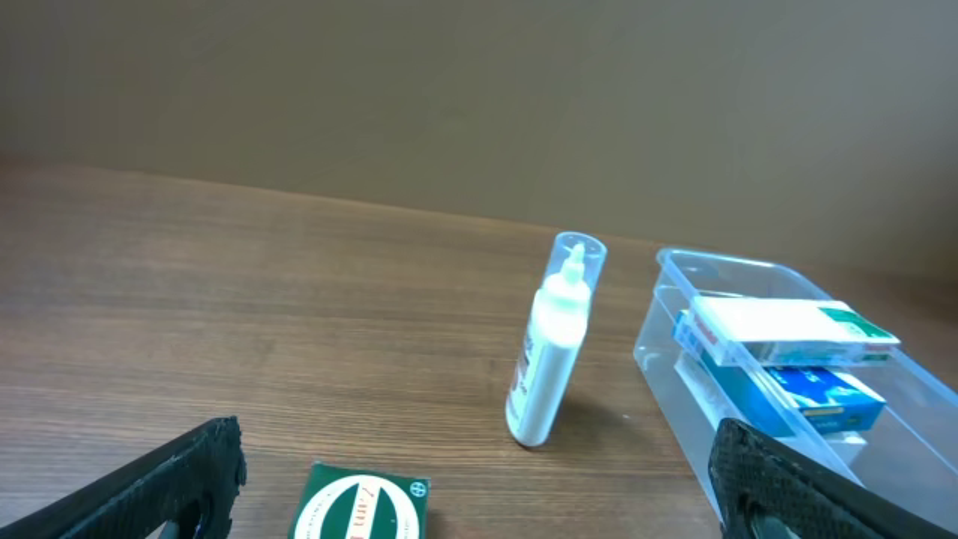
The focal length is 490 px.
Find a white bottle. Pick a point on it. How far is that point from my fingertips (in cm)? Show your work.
Where the fingertips would meet: pixel (475, 442), depth ≈ 9.5 cm
White bottle: pixel (574, 270), depth ≈ 27.4 cm
Ahead = object depth − fingertip depth = 27.4 − 9.5 = 17.9 cm
Right of the fingertips ≈ 5.4 cm
Down from the fingertips ≈ -3.4 cm
Total distance = √(ahead² + right² + down²) = √(17.9² + 5.4² + (-3.4)²) = 19.0 cm
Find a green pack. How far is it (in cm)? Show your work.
Location: (361, 503)
Opposite edges: (300, 500), (425, 514)
Apparent span = √((425 − 300)² + (514 − 500)²) = 126 px
Real span ≈ 5.9 cm
Distance = focal length × real span ÷ apparent span = 490 × 5.9 ÷ 126 = 22.9 cm
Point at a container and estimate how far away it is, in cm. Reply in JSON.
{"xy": [895, 457], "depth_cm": 31.6}
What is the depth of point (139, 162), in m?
0.539
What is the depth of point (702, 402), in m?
0.326
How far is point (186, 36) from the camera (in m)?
0.480
